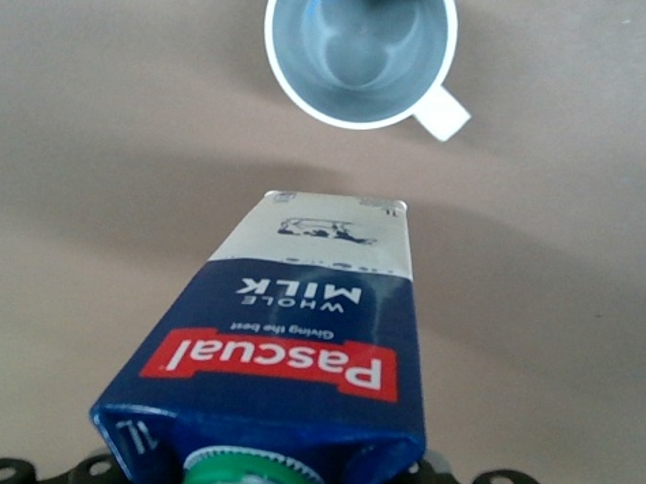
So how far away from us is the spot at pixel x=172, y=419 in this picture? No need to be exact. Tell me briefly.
Approximately 4 in.
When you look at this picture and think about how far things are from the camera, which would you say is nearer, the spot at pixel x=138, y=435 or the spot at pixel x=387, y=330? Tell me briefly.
The nearer one is the spot at pixel x=138, y=435.
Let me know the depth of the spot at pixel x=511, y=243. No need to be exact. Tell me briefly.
The camera is 14 in from the spot at pixel x=511, y=243.
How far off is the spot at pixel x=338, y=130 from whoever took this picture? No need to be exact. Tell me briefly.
13 in, roughly.
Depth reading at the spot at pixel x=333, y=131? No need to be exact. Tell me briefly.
I'd estimate 13 in.
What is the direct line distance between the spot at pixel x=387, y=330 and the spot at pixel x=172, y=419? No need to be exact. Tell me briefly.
Roughly 2 in in a straight line.
